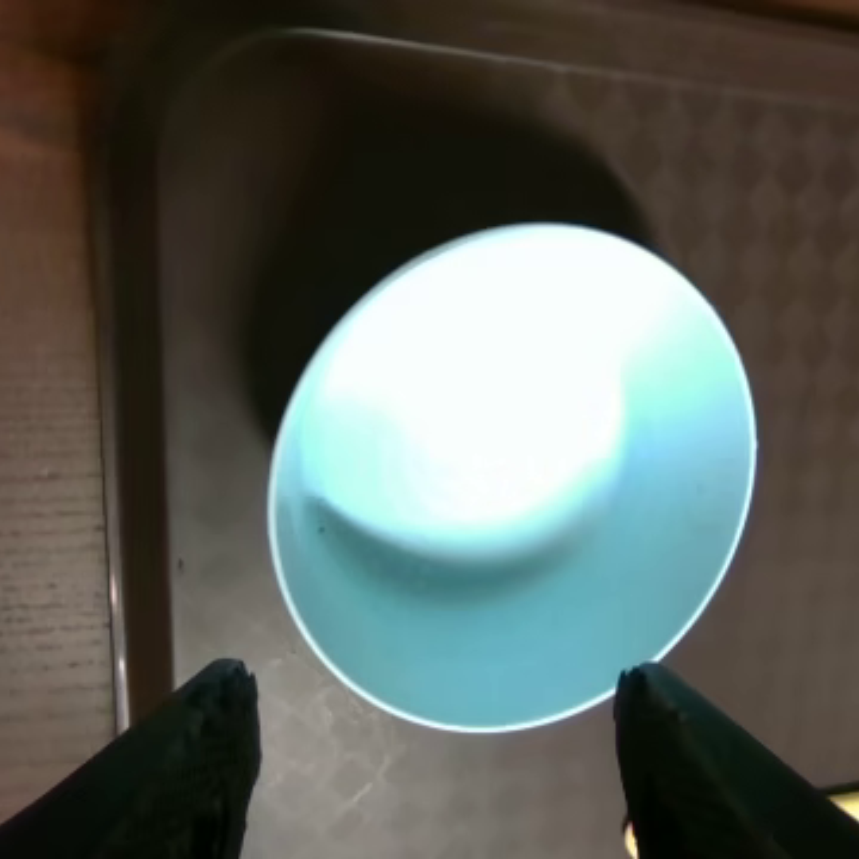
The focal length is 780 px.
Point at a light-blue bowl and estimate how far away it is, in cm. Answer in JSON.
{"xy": [480, 619], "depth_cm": 21.5}
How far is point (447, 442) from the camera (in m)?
0.217
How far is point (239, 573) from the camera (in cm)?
20.9
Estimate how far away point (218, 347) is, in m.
0.194
